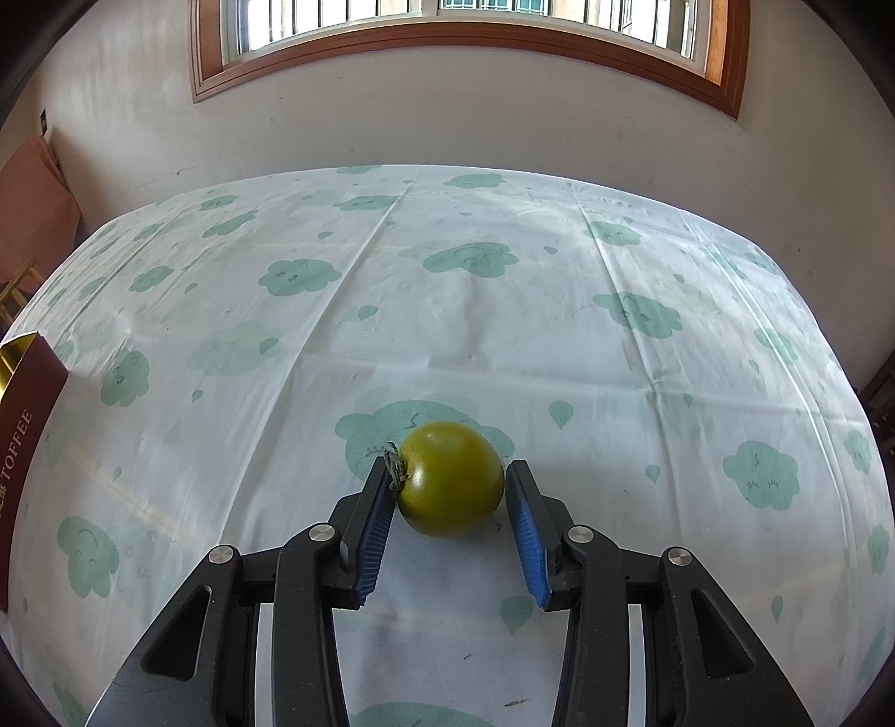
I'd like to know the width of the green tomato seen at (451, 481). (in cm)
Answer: Around 3.3 cm across.
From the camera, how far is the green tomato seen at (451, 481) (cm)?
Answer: 9.6 cm or so.
